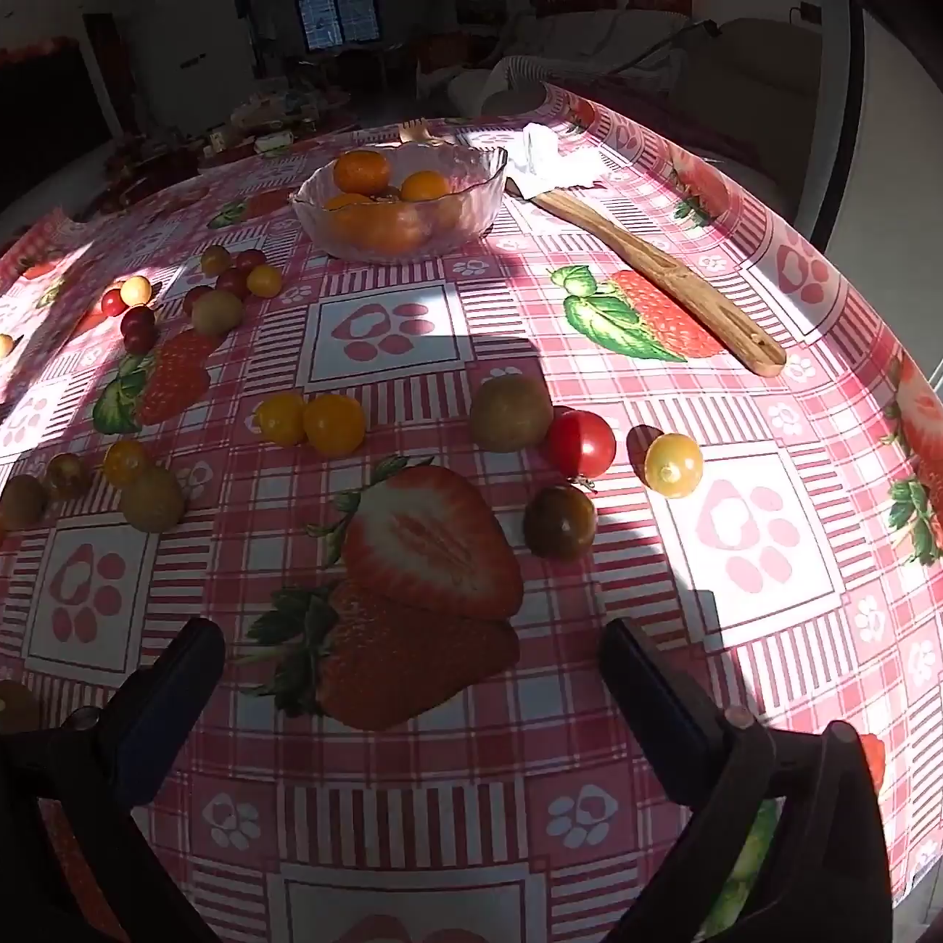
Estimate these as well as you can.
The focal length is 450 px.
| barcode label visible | no |
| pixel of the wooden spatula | column 661, row 276 |
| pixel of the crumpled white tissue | column 556, row 157 |
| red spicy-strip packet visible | no |
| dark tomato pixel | column 559, row 521 |
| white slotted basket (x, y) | white slotted basket not found |
